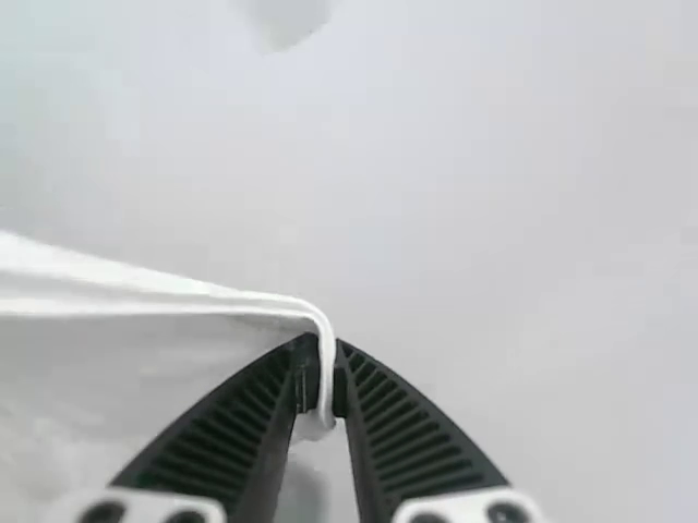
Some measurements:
Judging from the image, how far is the spot at pixel 31,211 from the spot at pixel 133,149?
A. 5.1 in
B. 3.5 in
C. 2.4 in
D. 1.6 in
=> A
If I'm looking through this camera, how far away is the spot at pixel 133,149?
A. 37.3 in
B. 8.8 in
C. 18.1 in
=> C
Looking at this photo, what's the depth of the spot at pixel 408,25?
A. 26.4 in
B. 16.7 in
=> B
